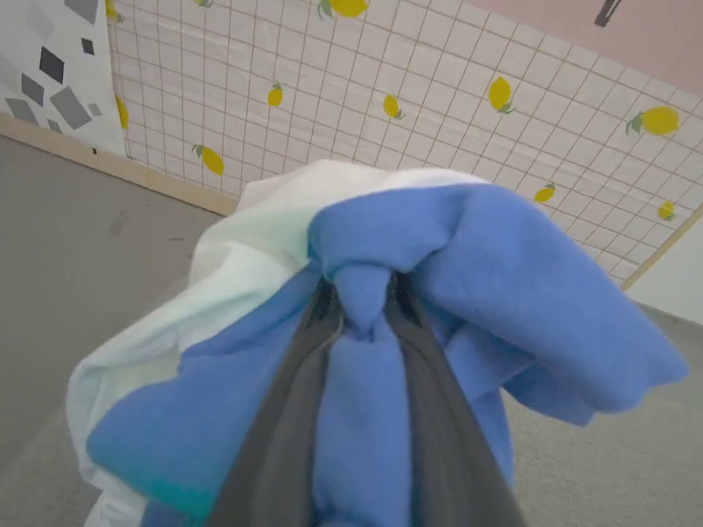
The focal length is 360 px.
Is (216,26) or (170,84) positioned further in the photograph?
(170,84)

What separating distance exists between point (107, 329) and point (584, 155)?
3.171 ft

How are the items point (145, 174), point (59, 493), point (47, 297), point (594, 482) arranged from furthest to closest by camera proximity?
point (145, 174), point (47, 297), point (594, 482), point (59, 493)

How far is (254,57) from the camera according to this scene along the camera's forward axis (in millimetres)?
686

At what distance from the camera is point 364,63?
65.6cm

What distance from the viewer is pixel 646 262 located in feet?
2.570

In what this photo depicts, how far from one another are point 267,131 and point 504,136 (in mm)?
491

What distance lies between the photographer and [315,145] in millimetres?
778

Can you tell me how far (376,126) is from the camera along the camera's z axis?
28.51 inches

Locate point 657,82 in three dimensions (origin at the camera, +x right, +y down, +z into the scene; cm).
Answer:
(51.9, -30.7, 58.0)

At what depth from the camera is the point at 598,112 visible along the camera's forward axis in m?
0.627

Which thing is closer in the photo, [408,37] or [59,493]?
[59,493]

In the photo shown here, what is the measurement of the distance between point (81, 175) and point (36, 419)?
0.678 meters

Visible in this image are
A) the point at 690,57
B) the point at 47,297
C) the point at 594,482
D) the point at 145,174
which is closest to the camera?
the point at 594,482

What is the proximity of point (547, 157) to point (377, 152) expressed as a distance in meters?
0.336

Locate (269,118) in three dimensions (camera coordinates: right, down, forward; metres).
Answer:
(-0.175, -0.314, 0.760)

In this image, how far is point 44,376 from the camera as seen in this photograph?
58.3 cm

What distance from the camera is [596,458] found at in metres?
0.306

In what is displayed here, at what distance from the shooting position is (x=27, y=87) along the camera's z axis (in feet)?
2.709

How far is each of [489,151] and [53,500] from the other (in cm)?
76.9

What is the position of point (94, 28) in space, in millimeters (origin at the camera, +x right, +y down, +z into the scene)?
(-535, -490, 703)

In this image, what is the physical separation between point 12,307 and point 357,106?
76.2cm

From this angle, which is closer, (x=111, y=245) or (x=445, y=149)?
(x=445, y=149)
